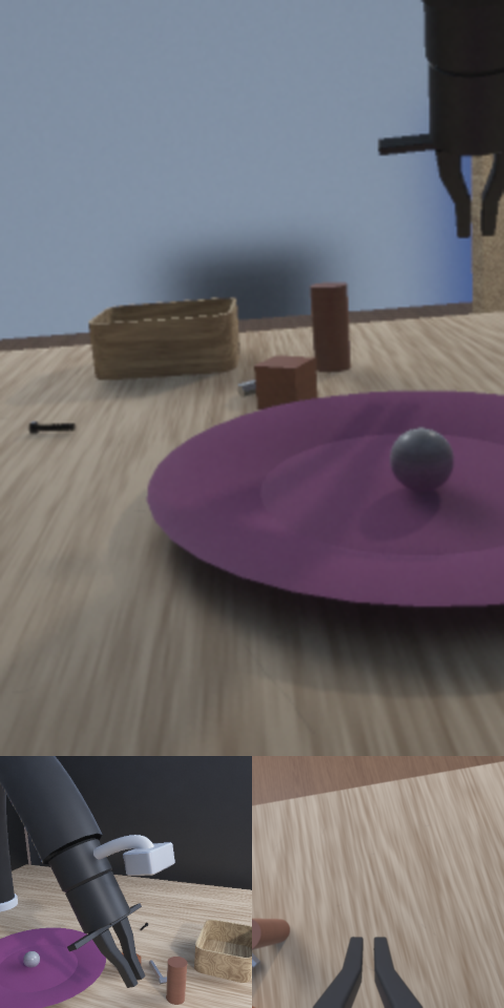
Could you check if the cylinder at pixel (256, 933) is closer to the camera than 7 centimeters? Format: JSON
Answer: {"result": false}
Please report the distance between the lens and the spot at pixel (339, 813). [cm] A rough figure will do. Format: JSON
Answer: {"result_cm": 27}
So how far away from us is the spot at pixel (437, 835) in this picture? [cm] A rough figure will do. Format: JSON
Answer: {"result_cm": 27}
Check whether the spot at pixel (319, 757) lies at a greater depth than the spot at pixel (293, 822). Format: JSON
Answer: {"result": true}
